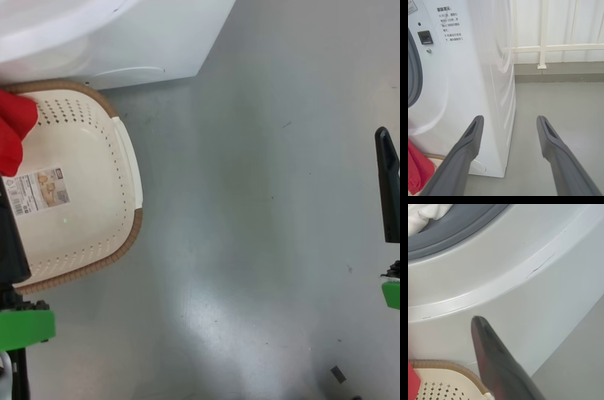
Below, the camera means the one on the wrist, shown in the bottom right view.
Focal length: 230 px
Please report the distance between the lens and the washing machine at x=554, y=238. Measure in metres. 0.245 metres
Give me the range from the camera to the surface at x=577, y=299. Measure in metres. 0.308 metres
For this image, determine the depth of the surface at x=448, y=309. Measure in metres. 0.260 metres
